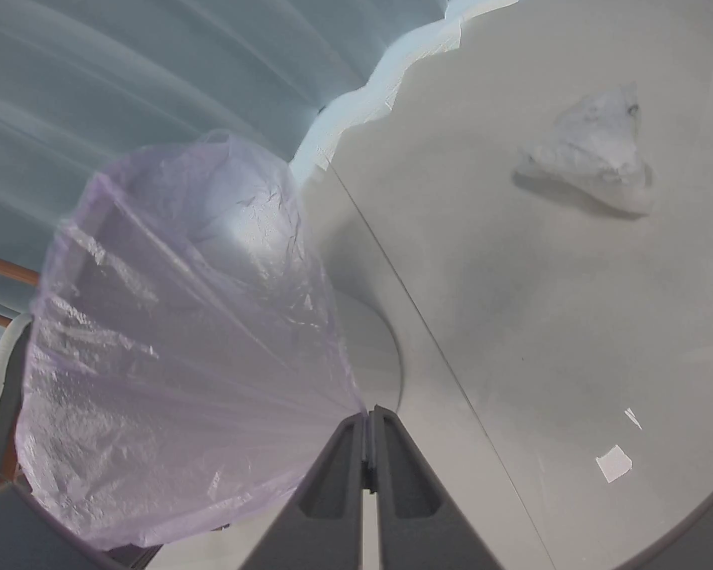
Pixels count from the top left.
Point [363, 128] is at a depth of 401mm.
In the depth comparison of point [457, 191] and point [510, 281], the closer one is point [510, 281].
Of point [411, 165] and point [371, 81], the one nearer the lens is point [411, 165].
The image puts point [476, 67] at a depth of 271mm.
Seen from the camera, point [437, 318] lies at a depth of 219mm.
